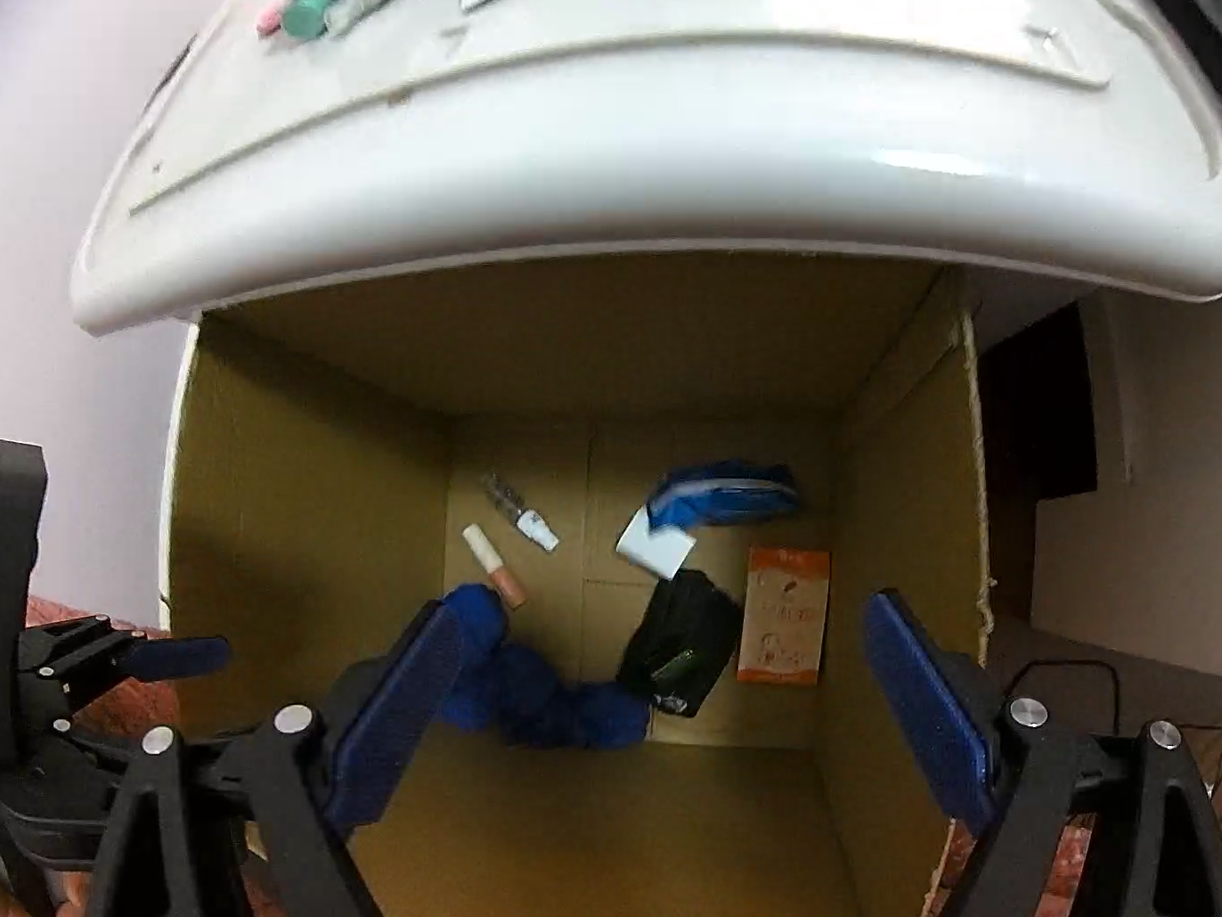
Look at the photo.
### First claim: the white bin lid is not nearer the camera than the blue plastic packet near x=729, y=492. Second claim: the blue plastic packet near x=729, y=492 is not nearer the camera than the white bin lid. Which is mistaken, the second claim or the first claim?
The first claim.

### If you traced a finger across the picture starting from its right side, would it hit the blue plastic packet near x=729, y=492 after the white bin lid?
Yes.

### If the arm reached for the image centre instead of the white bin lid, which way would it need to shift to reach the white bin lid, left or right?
Right.

